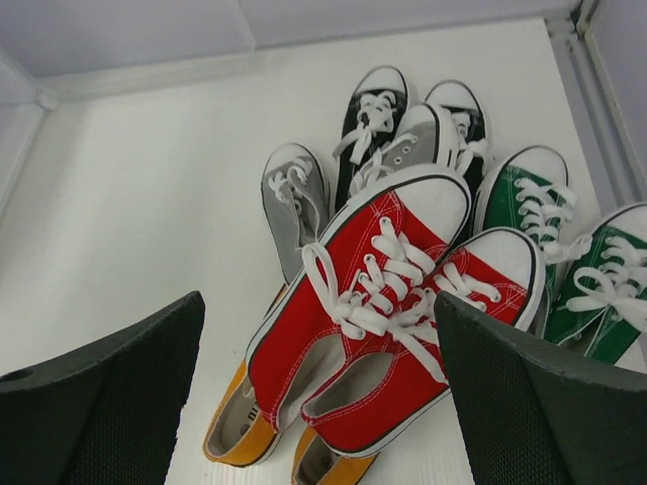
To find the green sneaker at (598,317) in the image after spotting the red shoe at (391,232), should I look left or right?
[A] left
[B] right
B
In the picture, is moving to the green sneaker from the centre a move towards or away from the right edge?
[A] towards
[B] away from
A
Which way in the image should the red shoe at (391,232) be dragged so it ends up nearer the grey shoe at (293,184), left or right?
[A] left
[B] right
A
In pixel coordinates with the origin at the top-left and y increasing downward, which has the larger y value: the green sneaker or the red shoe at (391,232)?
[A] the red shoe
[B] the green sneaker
B
